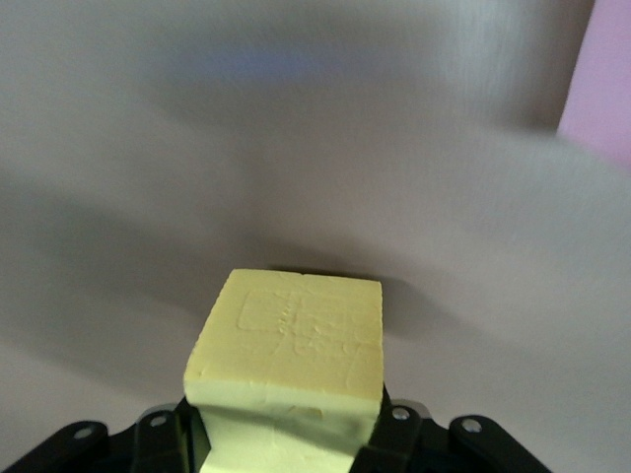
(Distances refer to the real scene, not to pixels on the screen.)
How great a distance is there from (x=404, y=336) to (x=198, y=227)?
10.9 centimetres

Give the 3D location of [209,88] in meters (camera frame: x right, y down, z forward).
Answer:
(-0.041, -0.057, 0.145)

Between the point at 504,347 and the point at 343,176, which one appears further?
the point at 504,347

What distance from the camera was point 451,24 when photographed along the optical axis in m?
0.12

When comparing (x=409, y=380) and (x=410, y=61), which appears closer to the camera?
(x=410, y=61)

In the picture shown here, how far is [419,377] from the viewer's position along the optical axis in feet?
0.62

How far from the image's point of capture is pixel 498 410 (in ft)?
0.62

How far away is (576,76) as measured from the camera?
0.12 m

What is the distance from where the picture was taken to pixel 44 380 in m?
0.25

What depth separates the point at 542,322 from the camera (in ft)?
0.54

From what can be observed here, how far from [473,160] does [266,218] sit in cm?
8.6

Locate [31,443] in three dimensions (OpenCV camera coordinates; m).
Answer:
(-0.218, 0.157, 0.288)

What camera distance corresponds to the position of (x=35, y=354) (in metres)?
0.24

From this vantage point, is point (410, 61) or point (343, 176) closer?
point (410, 61)

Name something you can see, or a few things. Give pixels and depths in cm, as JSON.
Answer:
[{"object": "yellow block", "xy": [292, 346], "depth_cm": 12.1}]

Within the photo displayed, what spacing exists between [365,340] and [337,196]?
0.06 metres

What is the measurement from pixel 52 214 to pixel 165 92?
0.09 metres

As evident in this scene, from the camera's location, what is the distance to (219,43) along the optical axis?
0.14m
